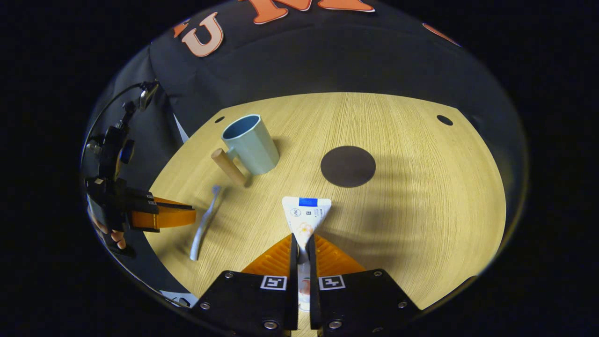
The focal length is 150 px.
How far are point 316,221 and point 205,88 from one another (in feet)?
2.826

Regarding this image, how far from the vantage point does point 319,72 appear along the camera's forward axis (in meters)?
0.409

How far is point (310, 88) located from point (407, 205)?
0.539 meters

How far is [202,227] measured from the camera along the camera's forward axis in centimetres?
22.6

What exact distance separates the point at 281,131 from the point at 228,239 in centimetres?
30.9

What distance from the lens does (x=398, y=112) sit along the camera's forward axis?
33.2 centimetres

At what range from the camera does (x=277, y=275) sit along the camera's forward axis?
2.95 inches

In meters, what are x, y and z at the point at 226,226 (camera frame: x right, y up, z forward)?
(-0.132, -0.109, 0.226)

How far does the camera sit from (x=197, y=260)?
183 mm

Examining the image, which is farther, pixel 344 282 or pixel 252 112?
pixel 252 112

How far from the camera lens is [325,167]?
26.3cm

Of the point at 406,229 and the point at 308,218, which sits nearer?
the point at 308,218

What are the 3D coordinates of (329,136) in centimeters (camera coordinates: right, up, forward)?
(6.3, 9.1, 32.0)

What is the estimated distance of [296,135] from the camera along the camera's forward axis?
0.348 meters

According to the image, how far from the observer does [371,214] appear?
19.1 cm

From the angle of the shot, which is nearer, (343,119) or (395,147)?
(395,147)

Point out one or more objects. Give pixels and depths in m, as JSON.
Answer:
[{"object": "coaster", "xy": [348, 166], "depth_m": 0.252}, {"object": "toothpaste", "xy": [305, 217], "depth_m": 0.140}]

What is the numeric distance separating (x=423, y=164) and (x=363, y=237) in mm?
196
